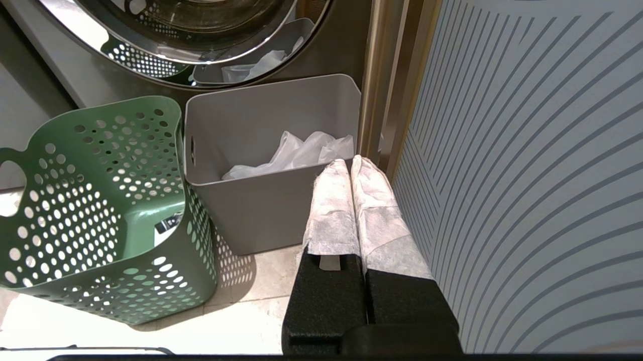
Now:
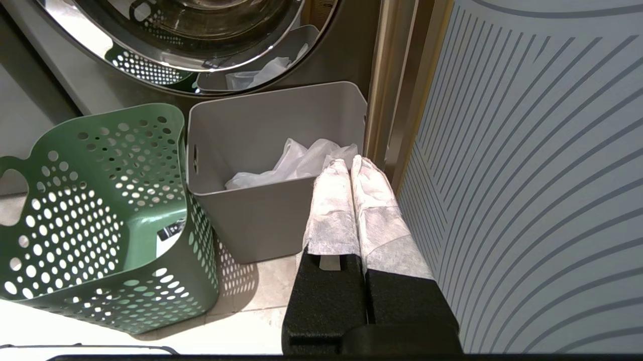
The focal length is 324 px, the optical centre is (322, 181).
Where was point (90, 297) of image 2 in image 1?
[89, 286]
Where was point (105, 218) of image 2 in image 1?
[103, 211]
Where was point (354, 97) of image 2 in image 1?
[349, 89]
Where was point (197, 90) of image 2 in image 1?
[193, 83]
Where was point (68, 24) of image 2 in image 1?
[64, 17]
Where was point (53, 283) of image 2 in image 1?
[52, 274]
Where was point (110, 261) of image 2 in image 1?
[108, 254]
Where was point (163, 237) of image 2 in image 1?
[160, 230]
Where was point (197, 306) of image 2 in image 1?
[196, 296]
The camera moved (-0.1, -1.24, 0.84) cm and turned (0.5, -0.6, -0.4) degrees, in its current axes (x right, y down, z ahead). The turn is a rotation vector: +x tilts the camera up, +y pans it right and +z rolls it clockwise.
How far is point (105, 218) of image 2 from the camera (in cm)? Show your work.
In image 1: (103, 211)
Lens distortion: small
Corrected for the turn = (103, 211) rotated by (-0.5, 0.6, 0.4) degrees = (108, 212)
Disparity in y = 212 - 218 = -6 px, too small to triangulate
Depth by eye ≈ 74.5 cm
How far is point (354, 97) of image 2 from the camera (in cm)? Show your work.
In image 1: (349, 89)
Lens distortion: small
Corrected for the turn = (349, 89) rotated by (-0.5, 0.6, 0.4) degrees = (353, 92)
Disparity in y = 92 - 97 = -5 px, too small to triangulate
Depth by eye ≈ 72.3 cm
